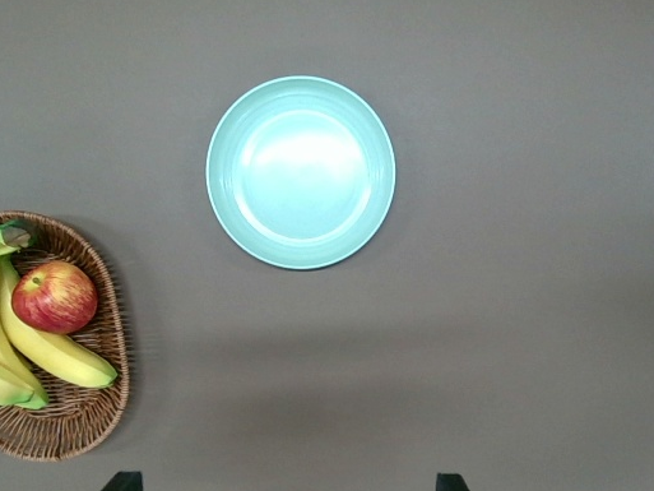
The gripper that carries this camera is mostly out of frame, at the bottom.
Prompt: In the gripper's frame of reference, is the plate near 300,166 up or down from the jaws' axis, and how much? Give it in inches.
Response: up by 6.6

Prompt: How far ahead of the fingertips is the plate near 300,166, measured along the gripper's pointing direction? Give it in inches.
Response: 15.1

